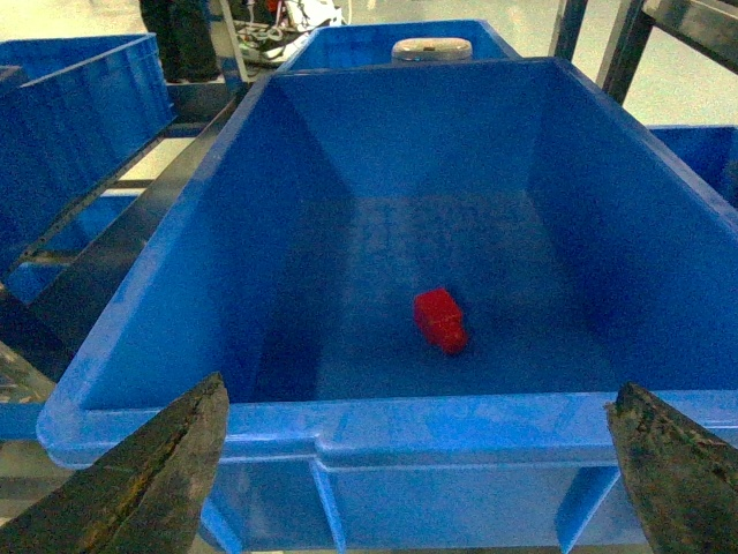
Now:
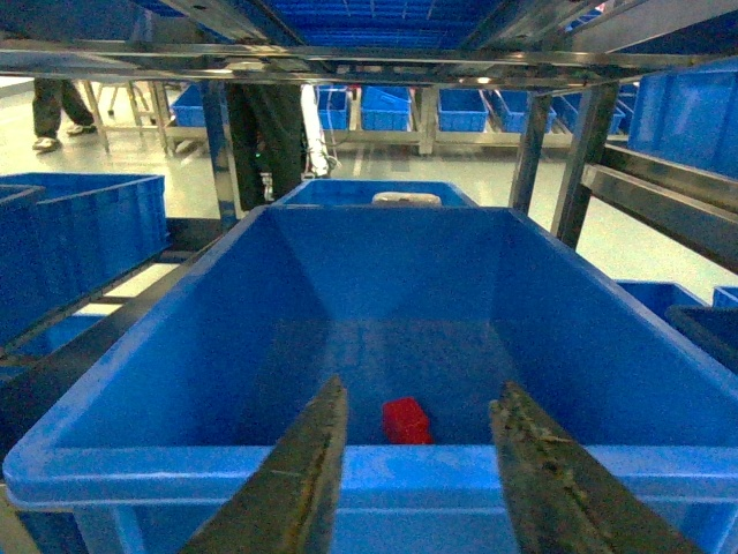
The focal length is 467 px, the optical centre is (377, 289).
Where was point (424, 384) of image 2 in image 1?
[456, 268]
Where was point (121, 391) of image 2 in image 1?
[143, 329]
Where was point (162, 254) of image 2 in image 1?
[170, 128]
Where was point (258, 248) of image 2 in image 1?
[269, 128]
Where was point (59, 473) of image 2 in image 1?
[93, 437]
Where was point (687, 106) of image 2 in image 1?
out of view
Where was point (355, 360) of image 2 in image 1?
[383, 244]
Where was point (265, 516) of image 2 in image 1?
on the gripper
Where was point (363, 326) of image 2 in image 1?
[389, 204]
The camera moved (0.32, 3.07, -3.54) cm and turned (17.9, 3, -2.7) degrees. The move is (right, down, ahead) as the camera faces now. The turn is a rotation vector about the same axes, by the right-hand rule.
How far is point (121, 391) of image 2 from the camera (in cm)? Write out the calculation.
Match in image 1: (143, 329)
Lens distortion: small
Corrected for the turn = (143, 329) rotated by (-17.9, -3, 2.7) degrees = (86, 475)
Disparity in y = 475 - 391 = 84 px
Pixels from centre = 475 - 289 = 186 px
Depth = (focal length * move down - pixels from centre * move ahead) / disparity = (467 * 3.07 - 186 * (-3.54)) / 84 = (1433.69 - (-658.44)) / 84 = 2092.13 / 84 = 24.9 cm
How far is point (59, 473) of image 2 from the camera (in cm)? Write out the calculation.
Match in image 1: (93, 437)
Lens distortion: small
Corrected for the turn = (93, 437) rotated by (-17.9, -3, 2.7) degrees = (-6, 614)
Disparity in y = 614 - 473 = 141 px
Pixels from centre = 614 - 289 = 325 px
Depth = (focal length * move down - pixels from centre * move ahead) / disparity = (467 * 3.07 - 325 * (-3.54)) / 141 = (1433.69 - (-1150.5)) / 141 = 2584.19 / 141 = 18.3 cm
